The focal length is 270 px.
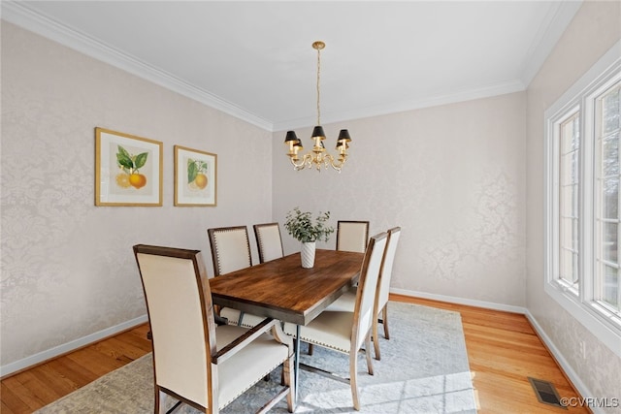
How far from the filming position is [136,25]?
219cm

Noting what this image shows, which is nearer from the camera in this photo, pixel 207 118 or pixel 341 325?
pixel 341 325

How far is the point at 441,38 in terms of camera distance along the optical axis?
7.70 ft

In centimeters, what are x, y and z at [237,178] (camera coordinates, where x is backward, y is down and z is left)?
(-409, -42, 109)

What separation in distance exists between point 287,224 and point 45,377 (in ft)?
6.76

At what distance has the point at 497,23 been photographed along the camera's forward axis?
7.12 ft

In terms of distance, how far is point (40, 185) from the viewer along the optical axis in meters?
2.13

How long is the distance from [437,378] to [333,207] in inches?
105

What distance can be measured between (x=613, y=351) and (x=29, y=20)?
433 centimetres

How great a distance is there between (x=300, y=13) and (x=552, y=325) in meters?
3.22

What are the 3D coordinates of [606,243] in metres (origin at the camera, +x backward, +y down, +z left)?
(-1.69, 0.23, -1.83)

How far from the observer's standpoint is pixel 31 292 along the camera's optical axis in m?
2.10

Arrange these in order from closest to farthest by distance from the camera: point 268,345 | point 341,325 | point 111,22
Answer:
point 268,345 < point 341,325 < point 111,22

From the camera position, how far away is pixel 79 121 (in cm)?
235

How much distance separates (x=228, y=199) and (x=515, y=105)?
3761mm

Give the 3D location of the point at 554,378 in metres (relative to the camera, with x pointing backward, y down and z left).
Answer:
(-1.96, 1.23, -1.75)

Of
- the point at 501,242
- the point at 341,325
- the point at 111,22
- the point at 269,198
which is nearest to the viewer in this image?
the point at 341,325

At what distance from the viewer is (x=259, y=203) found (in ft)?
14.9

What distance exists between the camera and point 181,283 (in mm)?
1139

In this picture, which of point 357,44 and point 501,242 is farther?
point 501,242

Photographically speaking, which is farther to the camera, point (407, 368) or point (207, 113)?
point (207, 113)

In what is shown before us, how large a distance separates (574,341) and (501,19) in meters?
2.41

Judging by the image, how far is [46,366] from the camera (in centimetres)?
212
